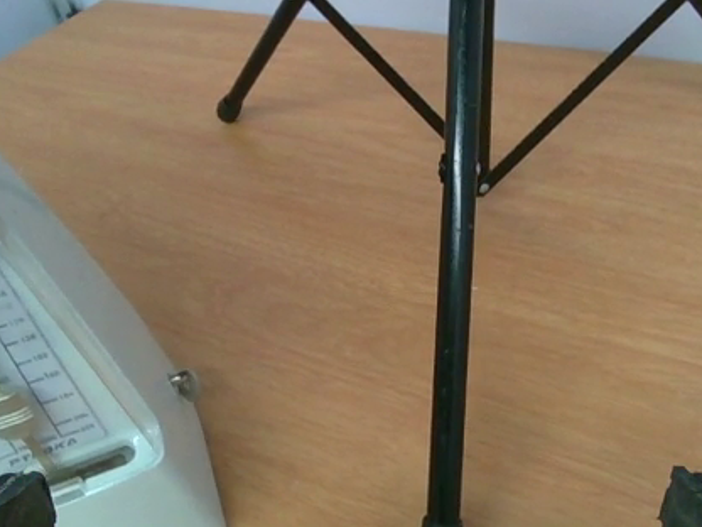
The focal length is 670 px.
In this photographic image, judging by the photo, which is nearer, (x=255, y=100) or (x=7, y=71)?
(x=255, y=100)

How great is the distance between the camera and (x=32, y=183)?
50.9cm

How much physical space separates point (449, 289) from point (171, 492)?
0.428ft

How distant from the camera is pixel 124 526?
244mm

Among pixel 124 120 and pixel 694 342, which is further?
pixel 124 120

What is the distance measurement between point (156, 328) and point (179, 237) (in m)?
0.080

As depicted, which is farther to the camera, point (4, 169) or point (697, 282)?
point (697, 282)

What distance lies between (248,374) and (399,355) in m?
0.079

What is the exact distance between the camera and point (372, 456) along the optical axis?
302 mm

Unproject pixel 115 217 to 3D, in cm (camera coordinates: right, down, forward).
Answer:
(-16.4, -3.2, 46.3)

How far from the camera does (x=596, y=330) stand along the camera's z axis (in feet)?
1.121

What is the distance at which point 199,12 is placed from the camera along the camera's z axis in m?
0.722

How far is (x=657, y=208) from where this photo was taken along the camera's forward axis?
40.5 centimetres

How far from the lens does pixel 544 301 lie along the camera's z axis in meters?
0.360

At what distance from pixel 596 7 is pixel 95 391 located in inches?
19.30

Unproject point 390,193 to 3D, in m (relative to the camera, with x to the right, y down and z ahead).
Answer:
(0.027, -0.047, 0.446)

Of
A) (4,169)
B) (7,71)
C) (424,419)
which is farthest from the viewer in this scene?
(7,71)

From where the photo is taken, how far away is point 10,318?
7.91 inches

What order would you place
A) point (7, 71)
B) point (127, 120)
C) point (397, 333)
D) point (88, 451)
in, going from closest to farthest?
1. point (88, 451)
2. point (397, 333)
3. point (127, 120)
4. point (7, 71)

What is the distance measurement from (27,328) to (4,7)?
2.282 ft

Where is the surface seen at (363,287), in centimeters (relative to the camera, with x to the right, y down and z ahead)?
(0.7, 1.4, 38.3)

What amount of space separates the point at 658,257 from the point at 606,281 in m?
0.037

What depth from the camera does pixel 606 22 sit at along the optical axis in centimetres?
54.0
